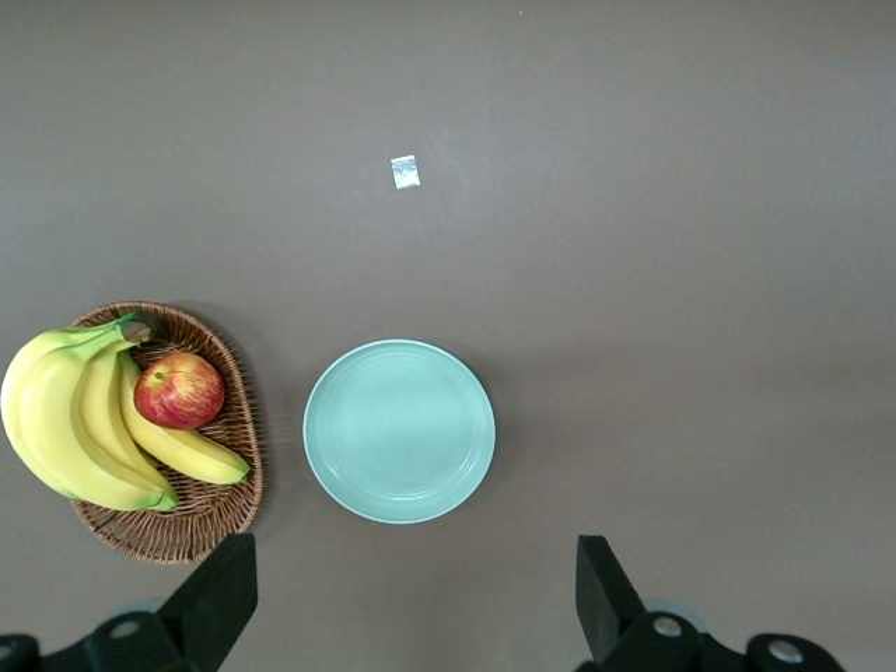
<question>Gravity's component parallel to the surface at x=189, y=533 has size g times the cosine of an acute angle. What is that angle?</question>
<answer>Around 64 deg.</answer>
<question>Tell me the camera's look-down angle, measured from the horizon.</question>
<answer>Around 81 deg.</answer>
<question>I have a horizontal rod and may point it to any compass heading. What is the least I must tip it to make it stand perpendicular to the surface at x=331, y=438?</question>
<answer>Around 62 deg.</answer>
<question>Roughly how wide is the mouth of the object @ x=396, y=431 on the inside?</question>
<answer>Around 186 millimeters.</answer>
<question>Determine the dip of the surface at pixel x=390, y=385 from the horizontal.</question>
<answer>Around 1 deg.</answer>
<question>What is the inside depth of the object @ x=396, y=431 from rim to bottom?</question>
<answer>Around 20 millimeters.</answer>
